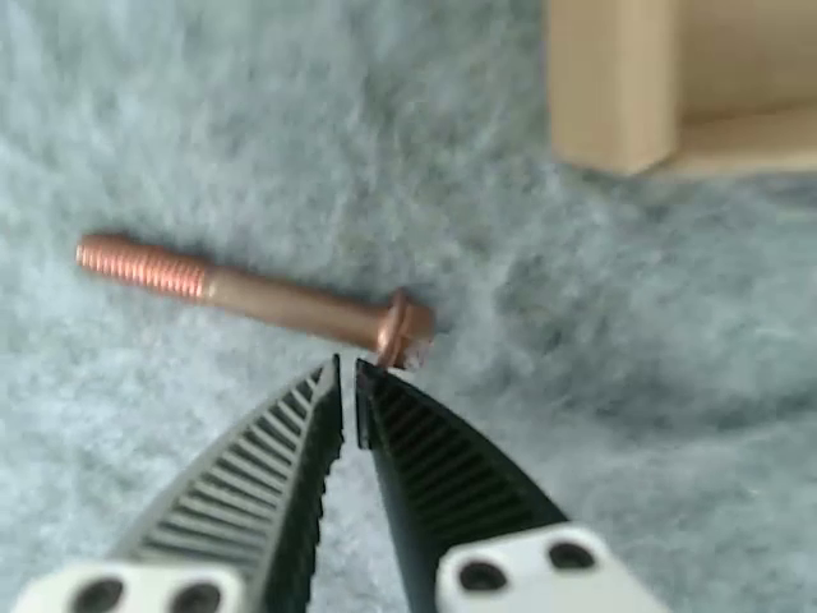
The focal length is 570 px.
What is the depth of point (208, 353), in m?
0.13
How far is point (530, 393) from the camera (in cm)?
13.4
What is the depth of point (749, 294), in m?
0.12
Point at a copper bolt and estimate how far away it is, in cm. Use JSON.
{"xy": [255, 298], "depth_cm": 12.2}
